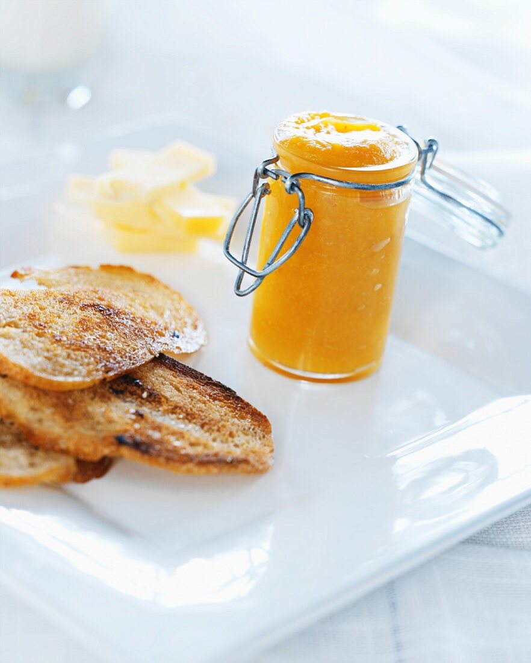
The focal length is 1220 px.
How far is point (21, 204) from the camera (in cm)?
50.8
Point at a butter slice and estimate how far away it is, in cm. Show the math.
Pixel: (156, 175)
Opposite edges: (95, 193), (213, 157)
Apparent span = sqrt((213 - 95)**2 + (193 - 157)**2) = 123 px
Physical span ~ 5.1 cm
Depth = focal length * physical span / apparent span = 1220 * 5.1 / 123 = 50.6 cm
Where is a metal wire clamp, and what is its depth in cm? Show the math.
Pixel: (306, 213)
Opposite edges: (225, 237), (479, 209)
Apparent span = sqrt((479 - 225)**2 + (237 - 209)**2) = 256 px
Physical span ~ 8.5 cm
Depth = focal length * physical span / apparent span = 1220 * 8.5 / 256 = 40.5 cm
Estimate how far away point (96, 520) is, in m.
0.360
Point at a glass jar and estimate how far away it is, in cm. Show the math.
Pixel: (332, 242)
Opposite edges: (300, 377), (362, 119)
Apparent span = sqrt((362 - 300)**2 + (377 - 119)**2) = 265 px
Physical span ~ 8.9 cm
Depth = focal length * physical span / apparent span = 1220 * 8.9 / 265 = 41.0 cm
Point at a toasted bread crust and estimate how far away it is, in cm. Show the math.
Pixel: (133, 300)
Opposite edges: (17, 270), (204, 331)
Apparent span = sqrt((204 - 17)**2 + (331 - 270)**2) = 197 px
Physical span ~ 7.3 cm
Depth = focal length * physical span / apparent span = 1220 * 7.3 / 197 = 45.2 cm
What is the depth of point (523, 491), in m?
0.380
